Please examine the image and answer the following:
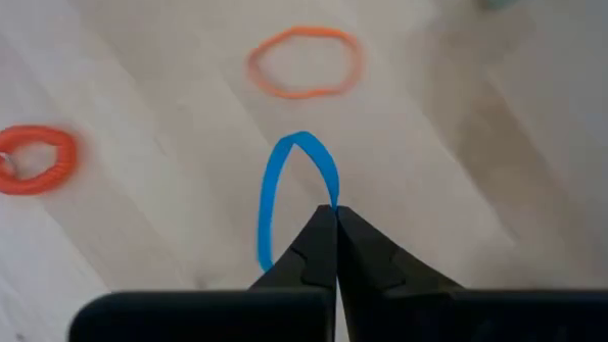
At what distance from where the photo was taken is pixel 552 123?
8.52 inches

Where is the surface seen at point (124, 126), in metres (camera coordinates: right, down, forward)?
(-0.115, -0.029, 0.211)

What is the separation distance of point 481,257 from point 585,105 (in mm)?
122

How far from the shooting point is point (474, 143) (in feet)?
0.709

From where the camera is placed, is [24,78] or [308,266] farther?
[24,78]

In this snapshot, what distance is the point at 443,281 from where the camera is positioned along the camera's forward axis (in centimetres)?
6.3

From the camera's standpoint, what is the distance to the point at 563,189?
0.719 ft

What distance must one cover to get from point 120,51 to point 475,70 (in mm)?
229

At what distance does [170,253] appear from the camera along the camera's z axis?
0.216m

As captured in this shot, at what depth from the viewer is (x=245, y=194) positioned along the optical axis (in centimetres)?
21.5

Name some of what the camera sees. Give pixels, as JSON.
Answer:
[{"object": "coiled red band", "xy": [27, 158]}, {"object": "blue rubber band", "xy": [286, 187]}, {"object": "orange band", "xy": [305, 60]}]

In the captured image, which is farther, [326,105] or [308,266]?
[326,105]

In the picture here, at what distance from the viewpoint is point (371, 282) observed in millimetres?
69

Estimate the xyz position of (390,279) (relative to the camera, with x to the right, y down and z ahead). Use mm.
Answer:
(16, 20, 62)

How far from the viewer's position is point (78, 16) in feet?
0.676

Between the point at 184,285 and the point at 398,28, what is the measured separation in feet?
0.711

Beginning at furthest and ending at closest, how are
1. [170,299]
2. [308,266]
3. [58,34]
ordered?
[58,34]
[308,266]
[170,299]

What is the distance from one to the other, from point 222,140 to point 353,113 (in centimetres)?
8.6
